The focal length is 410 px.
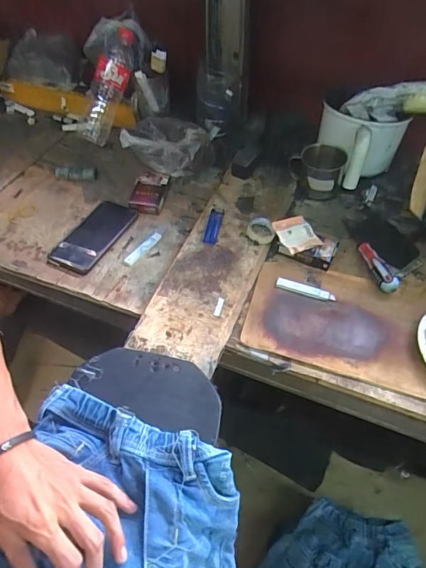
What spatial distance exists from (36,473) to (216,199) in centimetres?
51.3

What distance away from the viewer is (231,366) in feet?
2.15

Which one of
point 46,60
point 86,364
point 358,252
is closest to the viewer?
point 86,364

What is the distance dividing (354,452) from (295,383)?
2.401 ft

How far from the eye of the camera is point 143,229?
0.73m

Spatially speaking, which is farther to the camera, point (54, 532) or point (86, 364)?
point (86, 364)

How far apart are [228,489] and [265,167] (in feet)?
1.90

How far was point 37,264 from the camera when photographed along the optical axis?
2.190 ft

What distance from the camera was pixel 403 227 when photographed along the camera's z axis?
745mm

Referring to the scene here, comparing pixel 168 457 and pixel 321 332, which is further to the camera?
pixel 321 332

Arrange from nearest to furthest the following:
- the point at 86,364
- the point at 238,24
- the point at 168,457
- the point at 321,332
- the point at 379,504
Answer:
the point at 168,457 < the point at 86,364 < the point at 321,332 < the point at 238,24 < the point at 379,504

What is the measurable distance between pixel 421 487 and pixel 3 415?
1.22 m

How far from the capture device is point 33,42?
0.93 metres

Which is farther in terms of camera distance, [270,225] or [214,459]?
[270,225]

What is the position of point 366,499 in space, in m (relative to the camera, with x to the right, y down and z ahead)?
(0.451, 0.635, 1.214)

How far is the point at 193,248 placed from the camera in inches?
26.66

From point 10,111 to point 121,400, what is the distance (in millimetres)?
769

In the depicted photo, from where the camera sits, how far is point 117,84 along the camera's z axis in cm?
80.7

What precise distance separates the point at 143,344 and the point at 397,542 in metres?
0.80

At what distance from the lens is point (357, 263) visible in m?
0.69

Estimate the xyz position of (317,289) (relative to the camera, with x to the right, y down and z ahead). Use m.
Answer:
(0.163, 0.008, 0.646)

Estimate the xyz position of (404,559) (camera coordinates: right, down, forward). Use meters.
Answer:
(0.421, 0.605, 0.907)

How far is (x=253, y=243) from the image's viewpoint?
684mm
